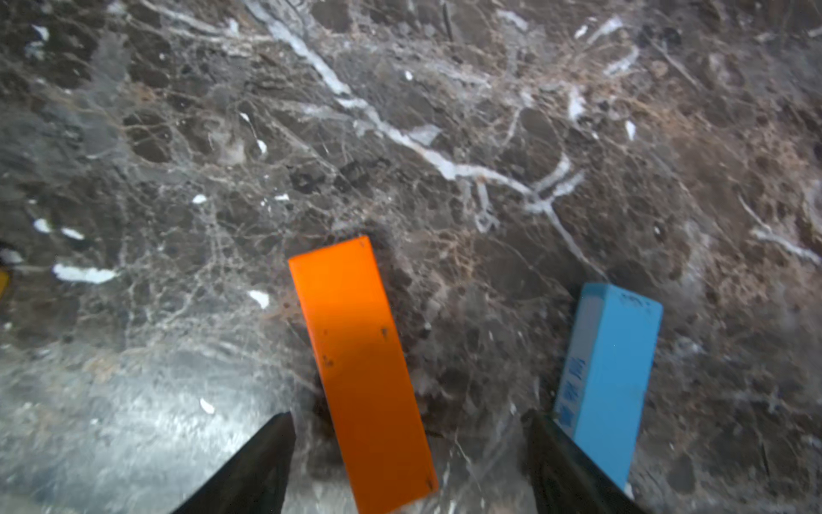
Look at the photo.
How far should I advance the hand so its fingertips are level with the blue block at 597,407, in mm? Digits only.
16
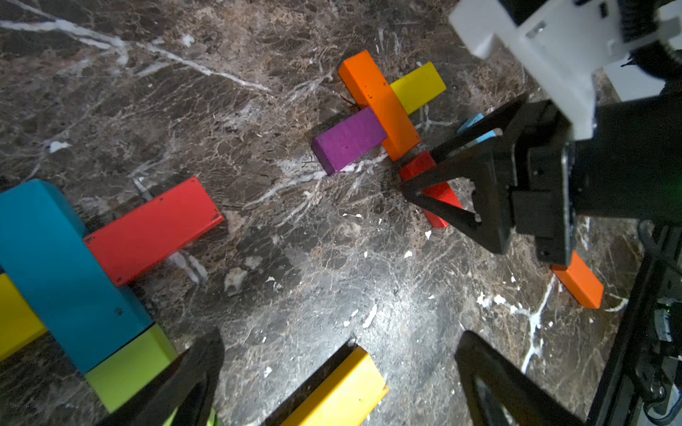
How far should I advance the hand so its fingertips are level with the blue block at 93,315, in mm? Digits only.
20
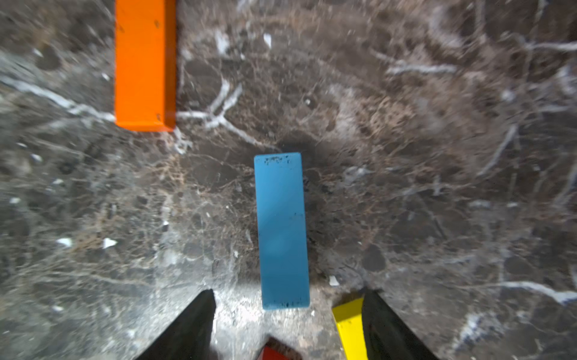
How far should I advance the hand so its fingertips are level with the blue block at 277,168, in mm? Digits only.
49
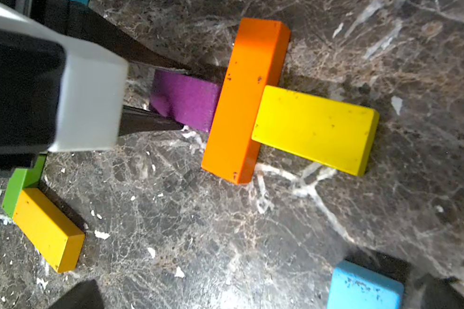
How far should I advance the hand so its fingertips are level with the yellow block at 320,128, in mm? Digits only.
75
